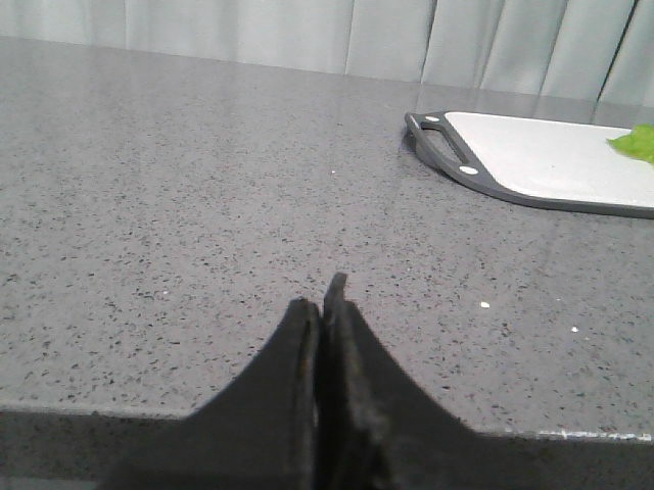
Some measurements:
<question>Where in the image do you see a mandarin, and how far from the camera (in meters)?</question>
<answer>I can't see the mandarin here.</answer>
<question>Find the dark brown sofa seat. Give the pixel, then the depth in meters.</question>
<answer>I don't see the dark brown sofa seat anywhere in the frame.</answer>
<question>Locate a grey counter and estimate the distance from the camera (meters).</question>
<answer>(184, 204), 0.319 meters</answer>
